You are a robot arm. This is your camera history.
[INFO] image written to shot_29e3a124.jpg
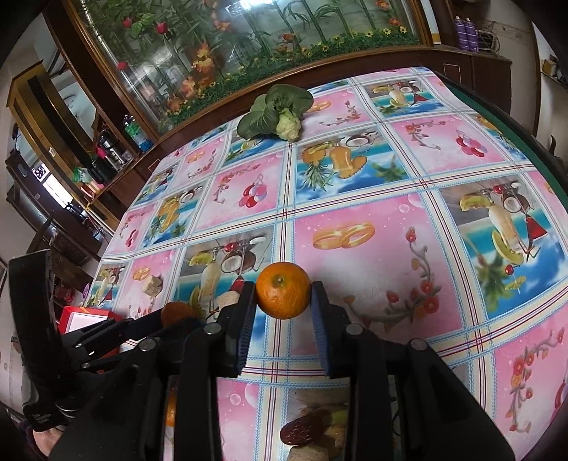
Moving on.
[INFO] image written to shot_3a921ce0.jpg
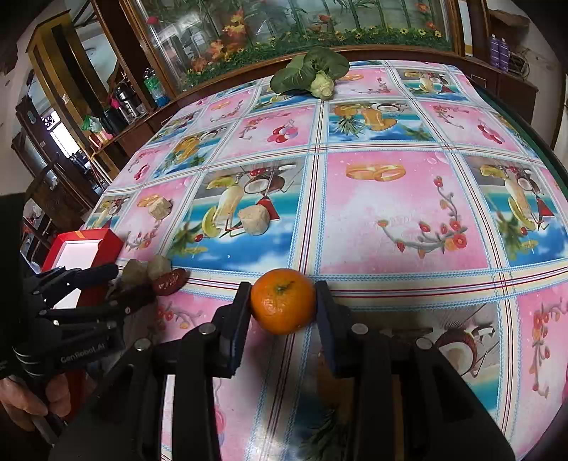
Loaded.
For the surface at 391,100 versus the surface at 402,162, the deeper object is the surface at 391,100.
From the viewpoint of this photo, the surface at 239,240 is 17.1 cm away.
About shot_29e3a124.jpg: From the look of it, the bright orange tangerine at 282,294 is 11.0 cm from the camera.
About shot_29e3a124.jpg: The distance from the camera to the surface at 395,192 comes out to 18.4 cm.
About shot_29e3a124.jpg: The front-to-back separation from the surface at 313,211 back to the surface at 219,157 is 19.7 cm.
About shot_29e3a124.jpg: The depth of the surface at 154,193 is 45.1 cm.
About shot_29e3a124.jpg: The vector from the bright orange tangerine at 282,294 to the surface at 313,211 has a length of 11.8 cm.
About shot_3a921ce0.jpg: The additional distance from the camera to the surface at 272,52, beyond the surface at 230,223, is 72.1 cm.
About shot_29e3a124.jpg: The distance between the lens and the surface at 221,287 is 20.1 cm.
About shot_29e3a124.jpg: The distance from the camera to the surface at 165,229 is 32.0 cm.
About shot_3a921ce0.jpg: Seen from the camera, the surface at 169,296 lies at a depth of 15.8 cm.
